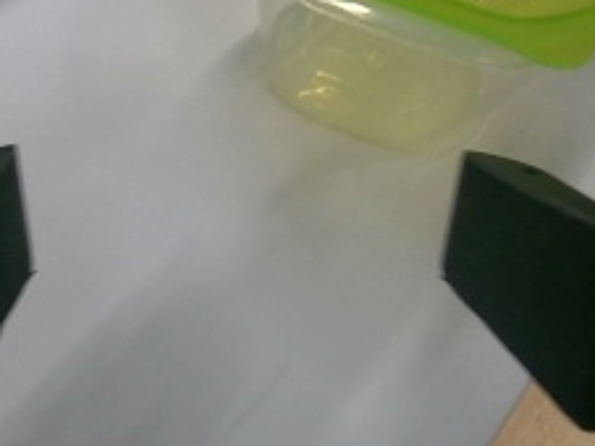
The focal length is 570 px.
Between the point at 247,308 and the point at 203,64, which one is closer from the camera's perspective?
the point at 247,308

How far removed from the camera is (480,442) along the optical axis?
0.143m

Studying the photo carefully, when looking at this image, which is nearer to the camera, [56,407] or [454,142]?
[56,407]

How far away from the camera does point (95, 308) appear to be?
0.447 ft

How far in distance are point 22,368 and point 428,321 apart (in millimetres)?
101

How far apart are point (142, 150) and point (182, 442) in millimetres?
80

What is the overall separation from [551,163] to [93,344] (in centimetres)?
14.6

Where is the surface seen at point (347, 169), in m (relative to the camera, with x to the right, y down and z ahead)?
(0.014, -0.016, 0.172)

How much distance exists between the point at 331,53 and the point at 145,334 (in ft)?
0.367

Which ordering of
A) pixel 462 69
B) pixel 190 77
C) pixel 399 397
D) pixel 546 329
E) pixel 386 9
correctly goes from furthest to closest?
pixel 462 69
pixel 190 77
pixel 399 397
pixel 386 9
pixel 546 329

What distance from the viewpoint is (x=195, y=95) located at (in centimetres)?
17.3

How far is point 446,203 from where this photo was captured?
17.4 cm

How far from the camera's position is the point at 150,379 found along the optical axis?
0.432 feet

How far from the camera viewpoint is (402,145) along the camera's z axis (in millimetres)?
181

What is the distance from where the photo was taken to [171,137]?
0.164 metres

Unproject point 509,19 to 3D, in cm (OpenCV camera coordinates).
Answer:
(4.2, -4.1, 12.1)

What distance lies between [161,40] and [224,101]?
32mm

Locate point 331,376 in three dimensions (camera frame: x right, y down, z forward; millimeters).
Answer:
(7, 37, 142)

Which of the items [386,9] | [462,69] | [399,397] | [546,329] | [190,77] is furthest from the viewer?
[462,69]

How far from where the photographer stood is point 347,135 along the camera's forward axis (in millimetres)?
179

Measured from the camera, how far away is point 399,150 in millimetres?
180

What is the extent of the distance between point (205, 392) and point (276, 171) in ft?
0.215

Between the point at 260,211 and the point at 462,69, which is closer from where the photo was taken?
the point at 260,211
